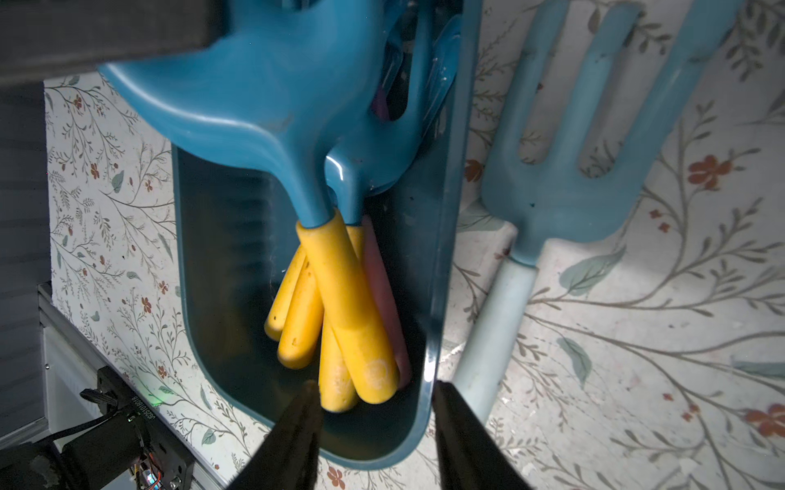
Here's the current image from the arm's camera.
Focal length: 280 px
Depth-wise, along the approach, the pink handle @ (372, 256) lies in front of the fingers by 0.07 m.
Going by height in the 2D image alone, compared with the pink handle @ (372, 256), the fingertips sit lower.
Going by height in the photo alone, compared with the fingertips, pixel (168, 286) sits higher.
